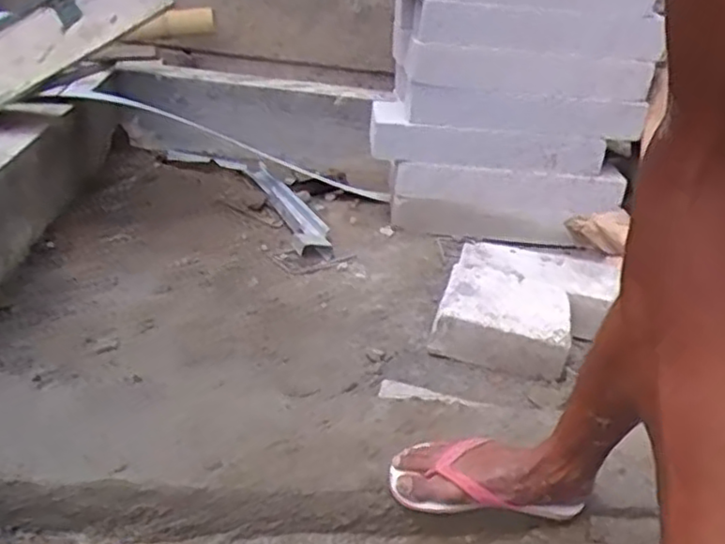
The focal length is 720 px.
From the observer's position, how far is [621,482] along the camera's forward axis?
96.0cm

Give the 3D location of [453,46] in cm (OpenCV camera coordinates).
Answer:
(21.2, -52.6, 167.3)

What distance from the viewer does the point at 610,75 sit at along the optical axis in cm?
170.1

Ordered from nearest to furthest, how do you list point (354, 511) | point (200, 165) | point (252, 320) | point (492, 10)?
1. point (354, 511)
2. point (252, 320)
3. point (492, 10)
4. point (200, 165)

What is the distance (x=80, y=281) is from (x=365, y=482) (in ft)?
2.691

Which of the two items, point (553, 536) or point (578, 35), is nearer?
point (553, 536)

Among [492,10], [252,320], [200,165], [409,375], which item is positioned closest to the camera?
[409,375]

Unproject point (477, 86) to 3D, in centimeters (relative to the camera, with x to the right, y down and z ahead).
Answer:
(27.6, -44.3, 171.6)

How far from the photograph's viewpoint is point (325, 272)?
5.234 ft

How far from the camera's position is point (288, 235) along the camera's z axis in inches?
67.38

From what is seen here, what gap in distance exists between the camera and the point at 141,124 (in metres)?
2.069

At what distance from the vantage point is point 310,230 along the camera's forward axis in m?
1.749

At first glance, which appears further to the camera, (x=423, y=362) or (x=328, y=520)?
(x=423, y=362)

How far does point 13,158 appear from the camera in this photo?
4.699ft

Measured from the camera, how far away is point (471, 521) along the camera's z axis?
91.2 centimetres

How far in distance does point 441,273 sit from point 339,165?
2.013 feet

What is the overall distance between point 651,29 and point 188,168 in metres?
1.181

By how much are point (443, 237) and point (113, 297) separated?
831 millimetres

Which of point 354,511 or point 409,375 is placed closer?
point 354,511

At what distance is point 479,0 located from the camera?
1.646 meters

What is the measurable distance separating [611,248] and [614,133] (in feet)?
0.960

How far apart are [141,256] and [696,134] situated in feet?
4.494

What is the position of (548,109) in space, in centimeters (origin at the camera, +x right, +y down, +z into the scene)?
(44.8, -39.3, 173.3)
